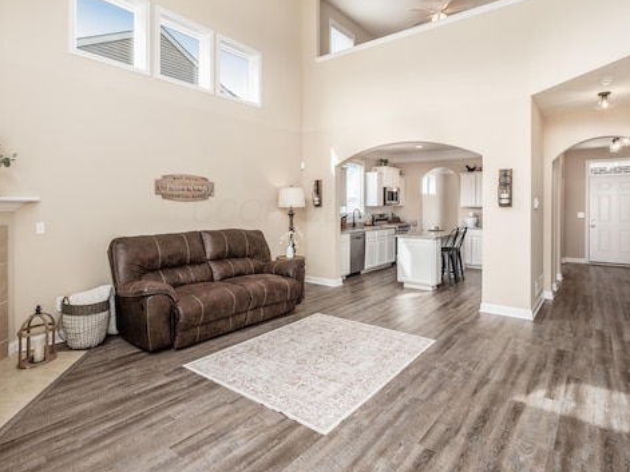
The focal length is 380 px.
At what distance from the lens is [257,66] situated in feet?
18.4

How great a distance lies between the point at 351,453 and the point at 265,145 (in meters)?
4.55

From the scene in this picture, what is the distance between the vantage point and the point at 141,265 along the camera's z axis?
380 cm

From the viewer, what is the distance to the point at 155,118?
4.23 meters

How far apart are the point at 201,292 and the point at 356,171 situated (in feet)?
18.1

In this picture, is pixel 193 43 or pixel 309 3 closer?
pixel 193 43

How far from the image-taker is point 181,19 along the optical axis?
14.7ft

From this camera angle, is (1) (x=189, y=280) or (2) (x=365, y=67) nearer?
(1) (x=189, y=280)

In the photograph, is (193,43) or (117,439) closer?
(117,439)

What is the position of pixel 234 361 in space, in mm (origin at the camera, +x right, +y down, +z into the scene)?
(-695, 1052, 3274)

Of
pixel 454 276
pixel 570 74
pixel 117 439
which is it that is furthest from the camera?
pixel 454 276

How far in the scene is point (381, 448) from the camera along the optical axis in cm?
223

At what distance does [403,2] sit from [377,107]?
3.05m

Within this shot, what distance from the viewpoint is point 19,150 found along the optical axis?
10.3ft

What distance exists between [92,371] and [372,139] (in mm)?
4664

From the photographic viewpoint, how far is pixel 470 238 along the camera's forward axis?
834 centimetres

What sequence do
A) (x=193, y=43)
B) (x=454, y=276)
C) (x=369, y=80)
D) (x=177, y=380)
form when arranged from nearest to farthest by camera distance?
(x=177, y=380) < (x=193, y=43) < (x=369, y=80) < (x=454, y=276)

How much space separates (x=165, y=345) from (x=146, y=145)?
224 centimetres

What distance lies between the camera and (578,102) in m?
5.07

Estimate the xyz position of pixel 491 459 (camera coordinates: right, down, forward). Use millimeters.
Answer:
(901, 1151, 2193)

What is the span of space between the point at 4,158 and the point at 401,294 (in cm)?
506

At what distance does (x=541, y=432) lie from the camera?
2465 mm

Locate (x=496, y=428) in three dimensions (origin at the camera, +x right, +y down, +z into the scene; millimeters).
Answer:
(1055, 1126, 2481)
